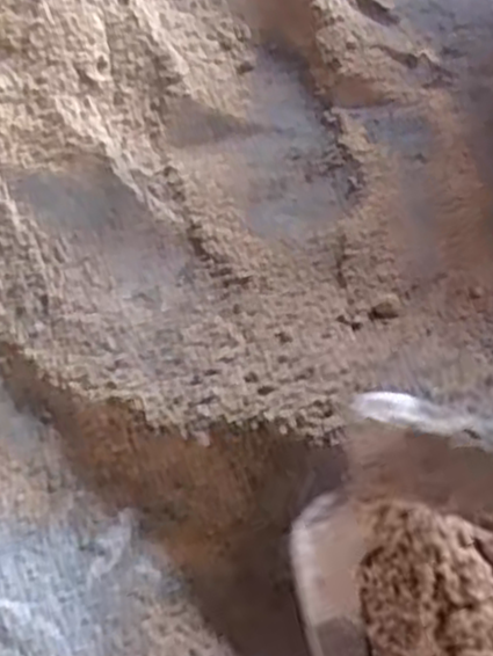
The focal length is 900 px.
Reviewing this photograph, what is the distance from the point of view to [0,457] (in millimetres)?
1021

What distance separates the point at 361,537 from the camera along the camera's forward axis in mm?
605

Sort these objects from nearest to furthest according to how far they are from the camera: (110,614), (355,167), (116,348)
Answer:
(110,614)
(116,348)
(355,167)

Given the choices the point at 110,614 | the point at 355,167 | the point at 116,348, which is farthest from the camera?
the point at 355,167

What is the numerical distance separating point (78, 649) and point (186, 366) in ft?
0.977

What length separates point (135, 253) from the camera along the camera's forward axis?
1.134m

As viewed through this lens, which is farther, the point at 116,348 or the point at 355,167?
the point at 355,167

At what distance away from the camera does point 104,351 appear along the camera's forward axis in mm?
1064

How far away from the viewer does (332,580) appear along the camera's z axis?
0.595 m

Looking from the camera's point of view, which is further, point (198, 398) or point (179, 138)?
point (179, 138)

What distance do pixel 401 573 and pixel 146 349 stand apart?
0.527 meters

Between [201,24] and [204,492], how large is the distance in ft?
2.318

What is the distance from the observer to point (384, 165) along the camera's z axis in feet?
3.922

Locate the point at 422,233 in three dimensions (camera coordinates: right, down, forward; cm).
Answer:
(22.6, -12.1, 113.5)

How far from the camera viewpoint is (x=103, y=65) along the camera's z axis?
3.878ft

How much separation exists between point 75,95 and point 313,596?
29.67 inches

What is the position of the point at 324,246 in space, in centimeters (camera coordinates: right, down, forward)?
(9.9, -10.5, 113.8)

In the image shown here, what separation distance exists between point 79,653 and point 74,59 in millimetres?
679

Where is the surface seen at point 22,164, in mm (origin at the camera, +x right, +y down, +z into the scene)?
(-264, -198, 1089)

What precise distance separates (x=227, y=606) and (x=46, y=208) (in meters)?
0.496

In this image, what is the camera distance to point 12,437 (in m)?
1.034

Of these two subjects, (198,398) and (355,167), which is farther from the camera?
(355,167)

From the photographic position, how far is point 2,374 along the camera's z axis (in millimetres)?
1050
